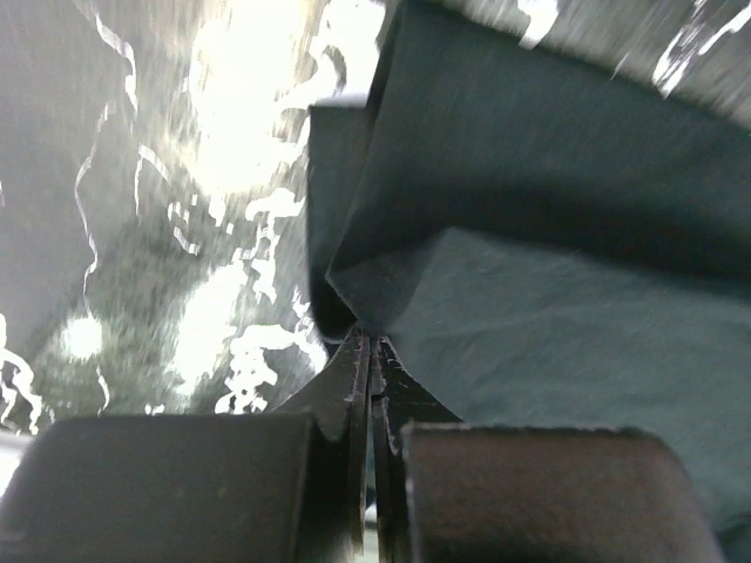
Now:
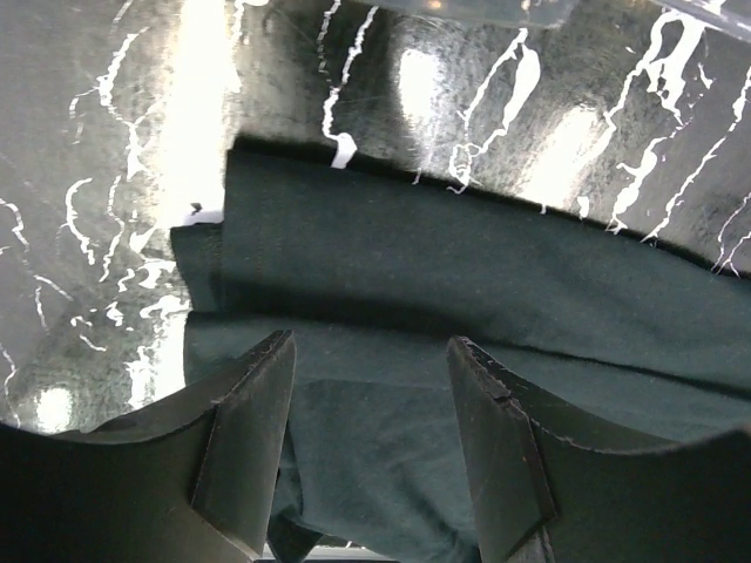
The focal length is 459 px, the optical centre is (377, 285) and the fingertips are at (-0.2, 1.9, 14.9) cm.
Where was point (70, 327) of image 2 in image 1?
[165, 220]
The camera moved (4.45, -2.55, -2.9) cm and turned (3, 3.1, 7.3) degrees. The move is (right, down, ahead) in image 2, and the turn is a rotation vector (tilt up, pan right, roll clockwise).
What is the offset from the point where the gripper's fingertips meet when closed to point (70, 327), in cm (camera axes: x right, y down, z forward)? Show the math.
In image 1: (165, 220)
Lens distortion: small
With the camera's turn undone = (165, 220) rotated by (-3, -3.1, -7.3) degrees = (130, 272)
Parallax in x = 130 - 70 = 60 px
Pixels from centre = 130 - 377 = -247 px
Depth = (focal length * move right - pixels from centre * move ahead) / parallax = (459 * 4.45 - (-247) * (-2.9)) / 60 = (2042.55 - 716.3) / 60 = 1326.25 / 60 = 22.1 cm
Right of the camera: about -15.0 cm
Down from the camera: about 2.0 cm
Offset = (right, down, depth) - fingertips = (-15.0, 2.0, 22.1) - (-0.2, 1.9, 14.9) = (-14.8, 0.1, 7.2) cm
Would the fingertips close on that exact spot? no
